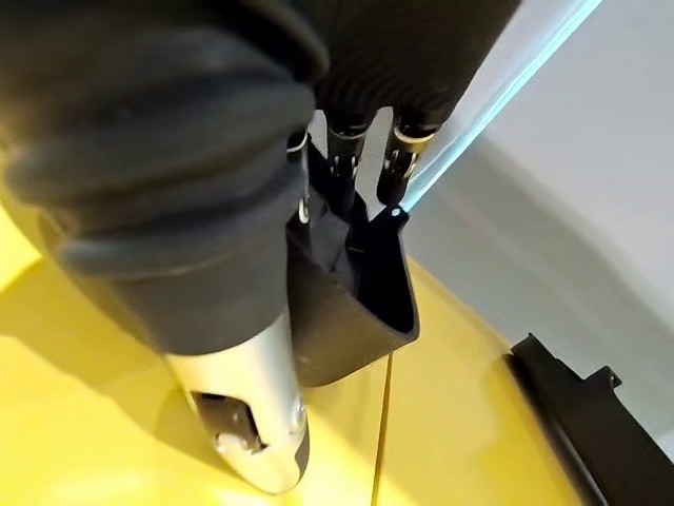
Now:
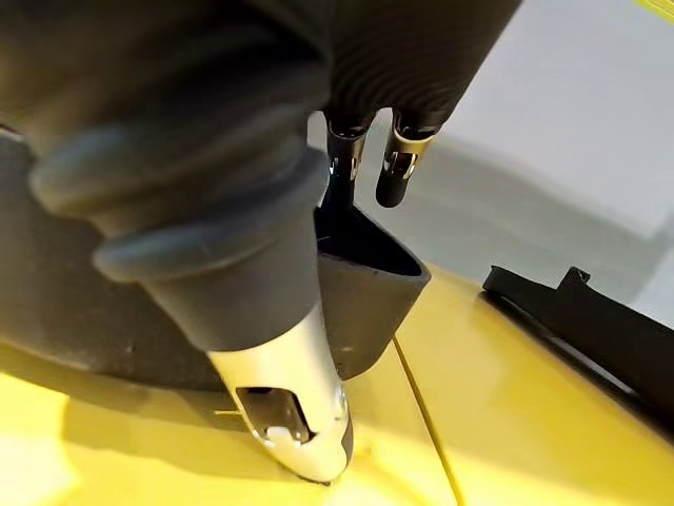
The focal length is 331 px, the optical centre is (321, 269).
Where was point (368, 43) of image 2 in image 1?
on the gripper
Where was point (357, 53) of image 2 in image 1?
on the gripper
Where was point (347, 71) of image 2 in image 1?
on the gripper
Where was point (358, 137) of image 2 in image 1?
on the gripper
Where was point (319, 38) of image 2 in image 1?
on the gripper
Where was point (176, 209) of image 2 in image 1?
on the gripper
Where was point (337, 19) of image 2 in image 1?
on the gripper
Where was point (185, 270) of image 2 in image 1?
on the gripper
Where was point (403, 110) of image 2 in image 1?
on the gripper
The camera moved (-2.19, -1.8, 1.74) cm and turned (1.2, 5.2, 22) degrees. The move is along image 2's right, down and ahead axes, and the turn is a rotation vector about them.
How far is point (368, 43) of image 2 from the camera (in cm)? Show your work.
In image 1: it moves with the camera, so can't triangulate
Depth ≈ 7.3 cm
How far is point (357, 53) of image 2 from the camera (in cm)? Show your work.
In image 1: it moves with the camera, so can't triangulate
Depth ≈ 7.6 cm
